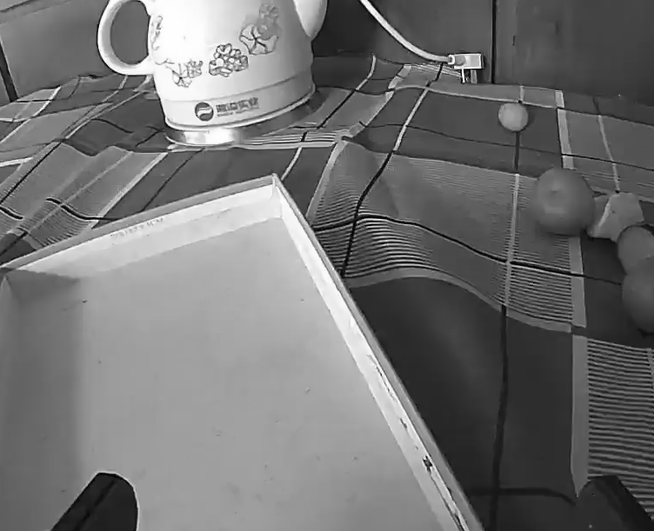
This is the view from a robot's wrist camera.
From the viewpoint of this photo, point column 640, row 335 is 24 cm away.
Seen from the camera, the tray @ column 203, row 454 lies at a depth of 21 cm.
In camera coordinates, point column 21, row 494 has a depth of 20 cm.
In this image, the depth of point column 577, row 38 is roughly 50 cm.
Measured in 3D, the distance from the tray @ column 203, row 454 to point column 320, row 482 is 5 cm.
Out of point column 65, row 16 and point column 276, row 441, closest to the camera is point column 276, row 441.
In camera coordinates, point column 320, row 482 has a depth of 19 cm.
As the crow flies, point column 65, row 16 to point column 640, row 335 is 80 cm.
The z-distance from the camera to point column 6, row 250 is 34 cm.
